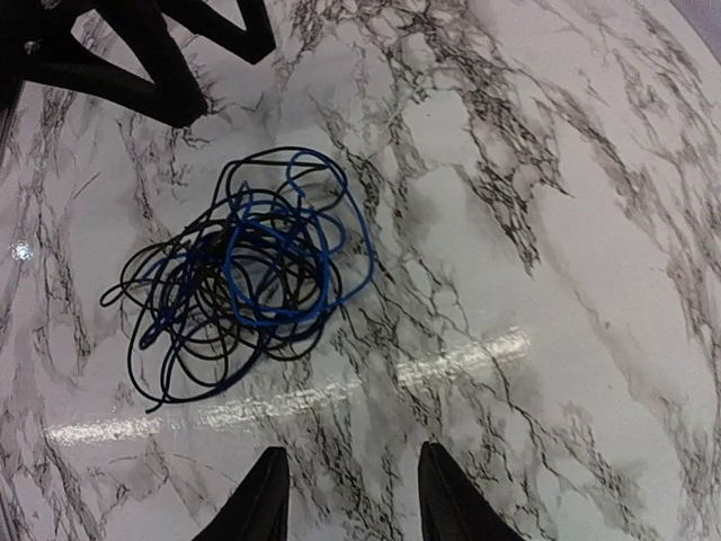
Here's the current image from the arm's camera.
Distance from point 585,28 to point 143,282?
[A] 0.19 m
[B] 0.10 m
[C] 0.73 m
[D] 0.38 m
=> [D] 0.38 m
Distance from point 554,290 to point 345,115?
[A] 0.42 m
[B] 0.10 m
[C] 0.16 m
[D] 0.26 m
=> [C] 0.16 m
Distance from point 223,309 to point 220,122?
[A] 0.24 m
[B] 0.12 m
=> [B] 0.12 m
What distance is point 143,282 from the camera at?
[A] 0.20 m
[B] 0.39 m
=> [A] 0.20 m
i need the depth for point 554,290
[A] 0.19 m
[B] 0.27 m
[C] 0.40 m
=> [A] 0.19 m
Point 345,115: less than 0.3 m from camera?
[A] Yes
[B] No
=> [A] Yes
